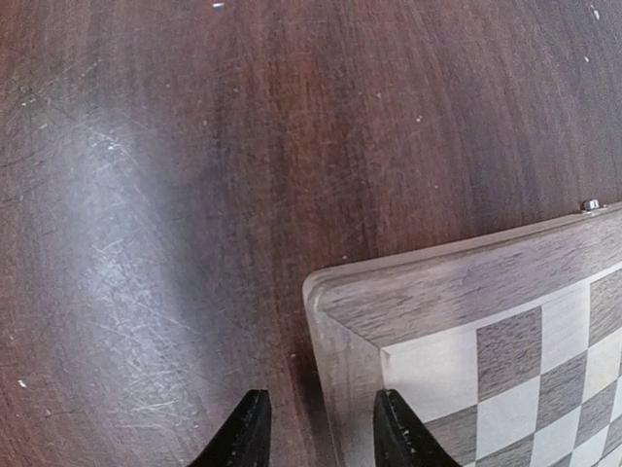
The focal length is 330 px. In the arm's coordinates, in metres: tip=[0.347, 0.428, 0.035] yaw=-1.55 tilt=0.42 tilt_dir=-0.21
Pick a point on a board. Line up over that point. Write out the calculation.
Board: pixel (486, 322)
Spot straight below the gripper: (321, 407)
Gap right in the picture ≈ 0.054 m
Gap up in the picture ≈ 0.023 m
Picture right, in the arm's axes = (cos(yaw), sin(yaw)) = (cos(-1.55), sin(-1.55)) = (0.021, -1.000)
Picture up, in the arm's axes = (-sin(yaw), cos(yaw)) = (1.000, 0.021)
Move = gap right × picture right + gap up × picture up = 0.054 × (0.021, -1.000) + 0.023 × (1.000, 0.021) = (0.024, -0.054) m
Target = tip + move = (0.347, 0.428) + (0.024, -0.054) = (0.371, 0.374) m
Length of the move = √(0.024² + (-0.054)²) = 0.059 m
Lined up before the move (within 0.02 m)? 0.059 ≥ 0.02, so no
